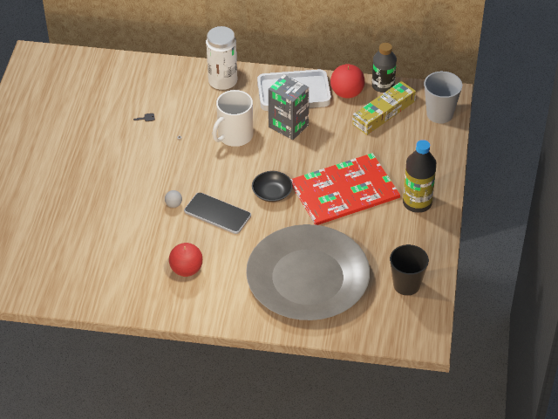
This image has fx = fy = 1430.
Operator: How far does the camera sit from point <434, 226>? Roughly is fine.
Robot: 3.2 m
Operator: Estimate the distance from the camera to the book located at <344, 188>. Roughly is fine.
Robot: 3.3 m
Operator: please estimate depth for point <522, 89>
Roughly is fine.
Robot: 4.8 m
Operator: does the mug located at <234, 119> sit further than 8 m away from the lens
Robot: no
